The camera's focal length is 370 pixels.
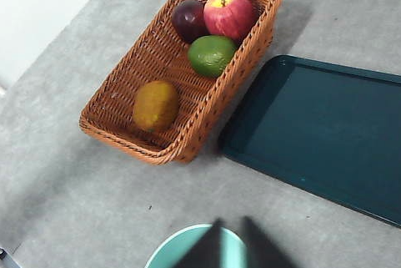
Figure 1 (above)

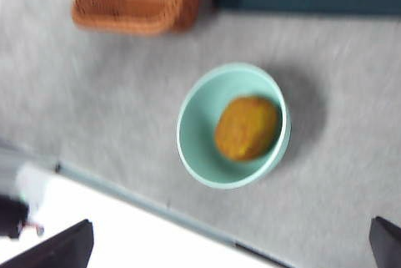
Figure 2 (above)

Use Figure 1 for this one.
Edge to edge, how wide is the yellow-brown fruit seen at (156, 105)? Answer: 59 millimeters
